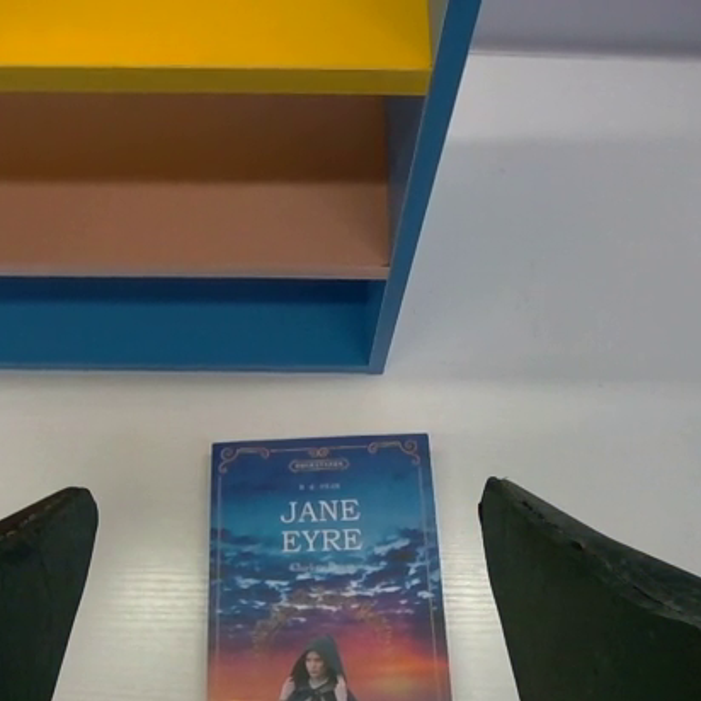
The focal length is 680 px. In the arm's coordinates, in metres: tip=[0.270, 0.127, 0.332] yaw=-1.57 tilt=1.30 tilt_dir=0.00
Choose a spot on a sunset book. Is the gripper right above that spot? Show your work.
Sunset book: at (327, 621)
Spot straight below the gripper: (307, 638)
Gap right in the image ≈ 0.012 m
Gap up in the image ≈ 0.010 m
Image right, in the arm's axes = (cos(yaw), sin(yaw)) = (cos(-1.57), sin(-1.57)) = (0.001, -1.000)
Image up, in the arm's axes = (-sin(yaw), cos(yaw)) = (1.000, 0.001)
Move = gap right × image right + gap up × image up = 0.012 × (0.001, -1.000) + 0.010 × (1.000, 0.001) = (0.010, -0.012) m
Goal = tip + move = (0.270, 0.127) + (0.010, -0.012) = (0.280, 0.115) m
Distance to move = √(0.010² + (-0.012)²) = 0.016 m
Lined up (within 0.02 m)? 0.016 < 0.02, so yes
